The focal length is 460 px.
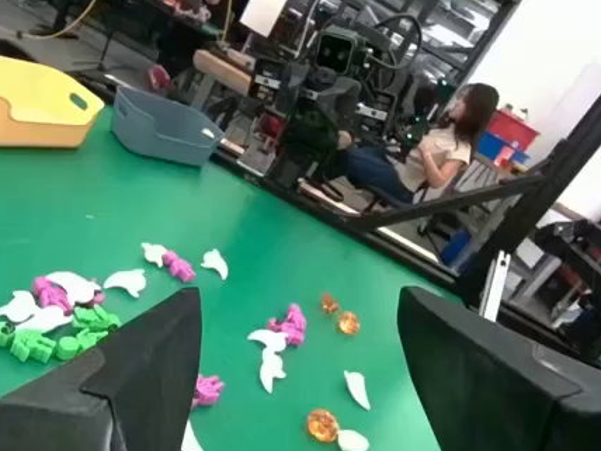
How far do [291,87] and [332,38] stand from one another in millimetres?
81

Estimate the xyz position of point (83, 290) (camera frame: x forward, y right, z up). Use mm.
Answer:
(313, -156, -47)

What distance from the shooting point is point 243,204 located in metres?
0.652

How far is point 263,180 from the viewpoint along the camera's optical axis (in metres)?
0.761

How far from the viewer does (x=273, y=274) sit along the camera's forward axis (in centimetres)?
51.2

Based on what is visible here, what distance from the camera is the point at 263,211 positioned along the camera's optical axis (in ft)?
2.181

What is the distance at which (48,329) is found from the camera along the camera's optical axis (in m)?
0.274

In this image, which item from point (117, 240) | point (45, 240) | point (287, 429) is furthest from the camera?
point (117, 240)

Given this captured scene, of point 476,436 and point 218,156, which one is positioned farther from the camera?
point 218,156

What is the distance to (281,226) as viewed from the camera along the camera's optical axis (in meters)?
0.654

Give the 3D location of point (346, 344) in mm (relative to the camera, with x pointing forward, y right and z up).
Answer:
(466, 45, -121)

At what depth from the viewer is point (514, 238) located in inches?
30.49

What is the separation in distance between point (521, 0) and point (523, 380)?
219.31 inches

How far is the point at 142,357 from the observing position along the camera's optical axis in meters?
0.067

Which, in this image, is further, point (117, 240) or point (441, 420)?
point (117, 240)

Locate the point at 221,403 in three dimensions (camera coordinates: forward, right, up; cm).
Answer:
(30.8, -5.5, -12.3)

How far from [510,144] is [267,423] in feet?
17.191

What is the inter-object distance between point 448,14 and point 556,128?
1603 mm

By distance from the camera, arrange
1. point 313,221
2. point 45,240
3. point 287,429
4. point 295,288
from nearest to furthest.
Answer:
point 287,429 < point 45,240 < point 295,288 < point 313,221

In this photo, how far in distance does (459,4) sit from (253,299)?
17.069ft

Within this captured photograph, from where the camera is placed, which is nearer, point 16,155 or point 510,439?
point 510,439

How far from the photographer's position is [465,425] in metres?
0.081

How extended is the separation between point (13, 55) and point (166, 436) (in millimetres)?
692
